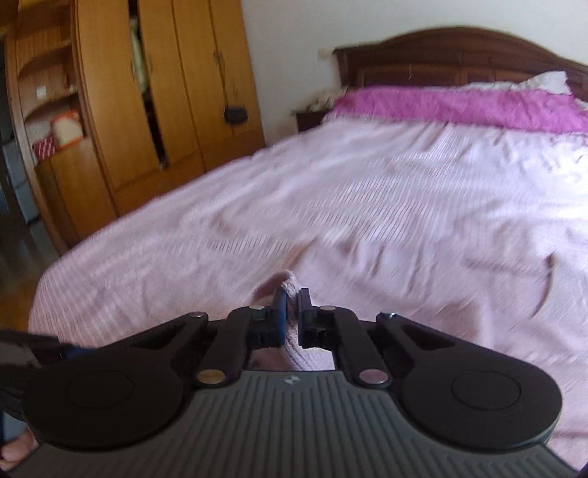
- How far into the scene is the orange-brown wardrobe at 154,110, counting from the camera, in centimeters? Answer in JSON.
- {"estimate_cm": 161.5}
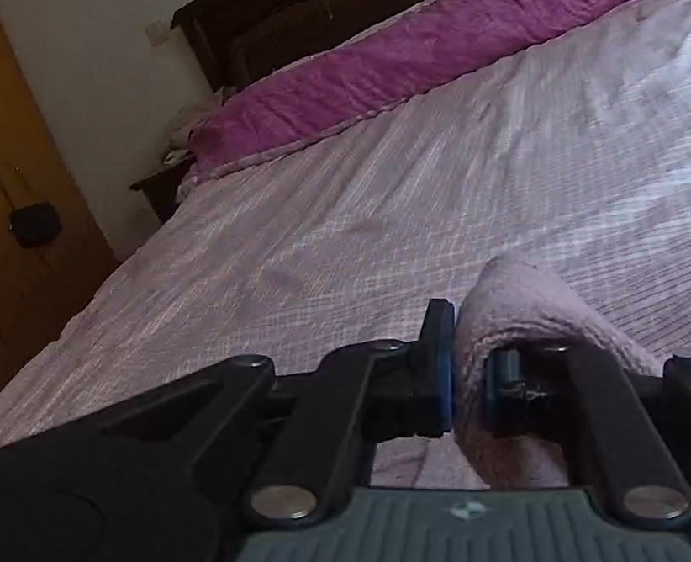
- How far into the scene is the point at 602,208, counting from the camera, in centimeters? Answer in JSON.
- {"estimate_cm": 54.6}
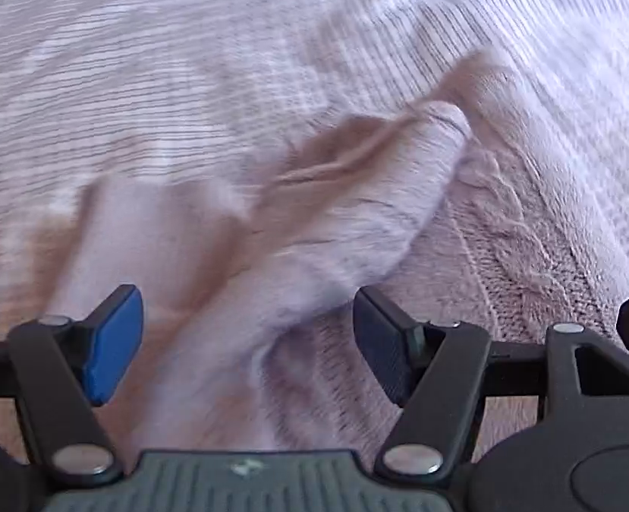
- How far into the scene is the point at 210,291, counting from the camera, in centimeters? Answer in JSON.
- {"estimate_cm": 23.7}
